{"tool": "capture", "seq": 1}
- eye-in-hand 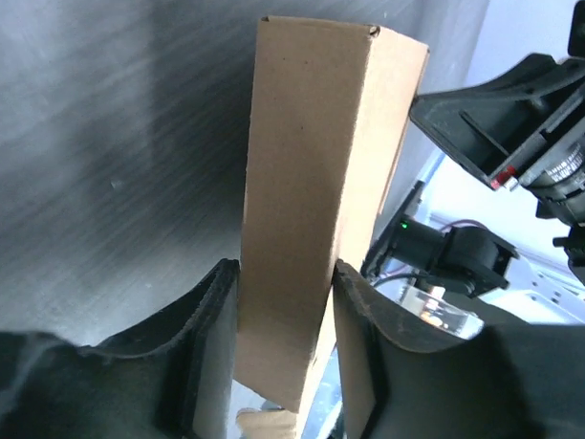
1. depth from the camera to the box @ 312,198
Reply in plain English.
The box @ 312,198 has a depth from the camera of 106 millimeters.
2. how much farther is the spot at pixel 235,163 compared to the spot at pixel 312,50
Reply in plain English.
Relative to the camera, the spot at pixel 235,163 is deeper than the spot at pixel 312,50 by 81 millimeters.
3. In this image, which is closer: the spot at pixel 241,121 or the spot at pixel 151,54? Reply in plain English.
Between the spot at pixel 241,121 and the spot at pixel 151,54, the one closer to the camera is the spot at pixel 151,54.
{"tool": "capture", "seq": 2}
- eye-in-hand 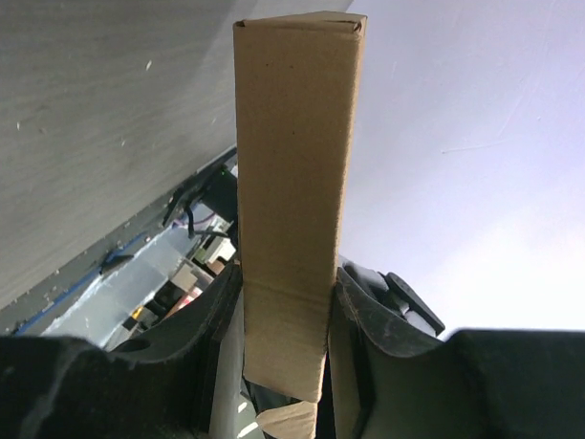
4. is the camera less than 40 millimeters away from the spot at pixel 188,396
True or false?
false
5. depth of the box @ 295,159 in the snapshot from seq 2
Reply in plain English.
The camera depth at the box @ 295,159 in the snapshot from seq 2 is 100 millimeters.
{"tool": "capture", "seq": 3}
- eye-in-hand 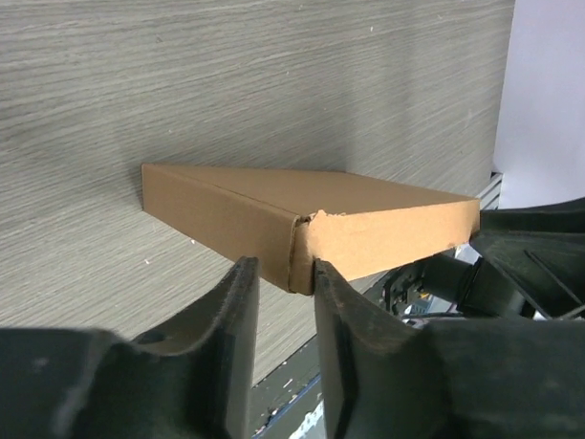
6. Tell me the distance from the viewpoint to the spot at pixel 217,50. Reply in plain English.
The distance between the lens and the spot at pixel 217,50 is 241 millimeters.
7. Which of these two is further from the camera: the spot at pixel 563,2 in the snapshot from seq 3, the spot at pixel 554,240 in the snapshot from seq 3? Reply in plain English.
From the camera's viewpoint, the farther of the spot at pixel 563,2 in the snapshot from seq 3 and the spot at pixel 554,240 in the snapshot from seq 3 is the spot at pixel 563,2 in the snapshot from seq 3.
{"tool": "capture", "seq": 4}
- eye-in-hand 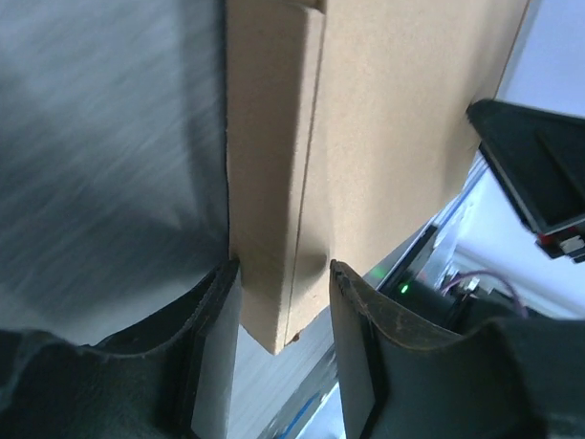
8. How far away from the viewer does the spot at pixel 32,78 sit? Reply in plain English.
As far as I can tell, the spot at pixel 32,78 is 72 millimeters from the camera.
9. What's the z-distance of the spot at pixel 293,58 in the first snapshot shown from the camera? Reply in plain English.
The depth of the spot at pixel 293,58 in the first snapshot shown is 92 millimeters.
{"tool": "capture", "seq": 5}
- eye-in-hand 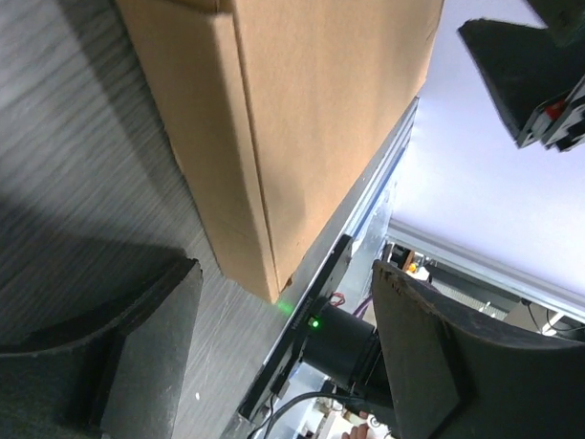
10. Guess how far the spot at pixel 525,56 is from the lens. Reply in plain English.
The distance from the camera to the spot at pixel 525,56 is 221 millimeters.
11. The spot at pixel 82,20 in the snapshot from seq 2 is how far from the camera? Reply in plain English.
The spot at pixel 82,20 in the snapshot from seq 2 sits 148 millimeters from the camera.
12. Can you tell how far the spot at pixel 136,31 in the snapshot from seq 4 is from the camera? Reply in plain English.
The picture puts the spot at pixel 136,31 in the snapshot from seq 4 at a depth of 83 millimeters.
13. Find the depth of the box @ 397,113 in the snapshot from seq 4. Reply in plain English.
The distance from the camera to the box @ 397,113 in the snapshot from seq 4 is 143 millimeters.
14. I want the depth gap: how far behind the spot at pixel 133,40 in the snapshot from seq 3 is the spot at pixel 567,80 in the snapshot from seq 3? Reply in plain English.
The depth gap between the spot at pixel 133,40 in the snapshot from seq 3 and the farther spot at pixel 567,80 in the snapshot from seq 3 is 371 millimeters.
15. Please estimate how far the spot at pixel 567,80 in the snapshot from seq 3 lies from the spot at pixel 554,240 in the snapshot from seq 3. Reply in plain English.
The vector from the spot at pixel 567,80 in the snapshot from seq 3 to the spot at pixel 554,240 in the snapshot from seq 3 has a length of 467 millimeters.
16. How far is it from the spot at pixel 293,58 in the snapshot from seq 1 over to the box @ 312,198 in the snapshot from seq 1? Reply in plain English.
The box @ 312,198 in the snapshot from seq 1 lies at a distance from the spot at pixel 293,58 in the snapshot from seq 1 of about 37 millimeters.
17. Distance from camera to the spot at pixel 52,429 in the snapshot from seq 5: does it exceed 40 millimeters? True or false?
true
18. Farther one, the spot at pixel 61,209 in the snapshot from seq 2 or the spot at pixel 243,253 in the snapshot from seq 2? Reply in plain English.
Comparing the spot at pixel 243,253 in the snapshot from seq 2 and the spot at pixel 61,209 in the snapshot from seq 2, the more distant object is the spot at pixel 61,209 in the snapshot from seq 2.
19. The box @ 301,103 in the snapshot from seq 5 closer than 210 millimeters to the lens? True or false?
true
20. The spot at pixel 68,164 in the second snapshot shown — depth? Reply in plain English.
The z-distance from the camera to the spot at pixel 68,164 in the second snapshot shown is 211 millimeters.
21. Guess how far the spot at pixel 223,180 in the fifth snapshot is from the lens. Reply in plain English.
The spot at pixel 223,180 in the fifth snapshot lies at roughly 112 millimeters from the camera.
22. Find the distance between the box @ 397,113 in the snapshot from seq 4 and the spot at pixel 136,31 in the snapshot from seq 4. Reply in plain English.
The Euclidean distance from the box @ 397,113 in the snapshot from seq 4 to the spot at pixel 136,31 in the snapshot from seq 4 measures 96 millimeters.
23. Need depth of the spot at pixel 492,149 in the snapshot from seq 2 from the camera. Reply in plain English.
The camera is separated from the spot at pixel 492,149 in the snapshot from seq 2 by 692 millimeters.
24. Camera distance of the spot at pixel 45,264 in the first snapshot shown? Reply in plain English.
In camera coordinates, the spot at pixel 45,264 in the first snapshot shown has a depth of 111 millimeters.
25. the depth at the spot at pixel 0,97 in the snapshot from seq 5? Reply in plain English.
The picture puts the spot at pixel 0,97 in the snapshot from seq 5 at a depth of 69 millimeters.
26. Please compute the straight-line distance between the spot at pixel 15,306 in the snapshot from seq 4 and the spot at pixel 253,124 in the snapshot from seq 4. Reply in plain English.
The distance of the spot at pixel 15,306 in the snapshot from seq 4 from the spot at pixel 253,124 in the snapshot from seq 4 is about 76 millimeters.
